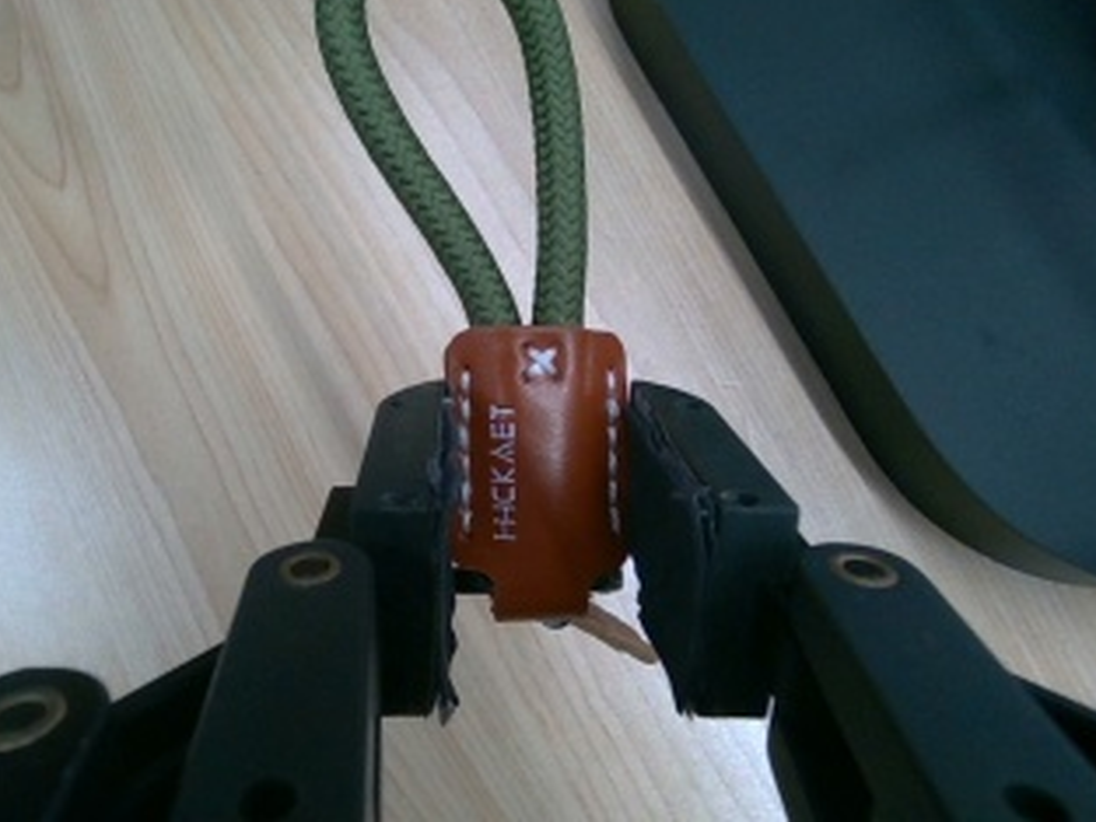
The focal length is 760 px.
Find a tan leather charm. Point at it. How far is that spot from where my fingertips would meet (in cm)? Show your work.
Where the fingertips would meet: at (535, 446), depth ≈ 11.2 cm
Tan leather charm: at (533, 376), depth ≈ 9.6 cm
Ahead = object depth − fingertip depth = 9.6 − 11.2 = -1.6 cm
Right of the fingertips ≈ -0.1 cm
Down from the fingertips ≈ -1.0 cm
Distance = √(ahead² + right² + down²) = √((-1.6)² + (-0.1)² + (-1.0)²) = 1.9 cm
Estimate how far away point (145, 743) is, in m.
0.06
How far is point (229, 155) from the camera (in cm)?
24.2
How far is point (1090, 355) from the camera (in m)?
0.23
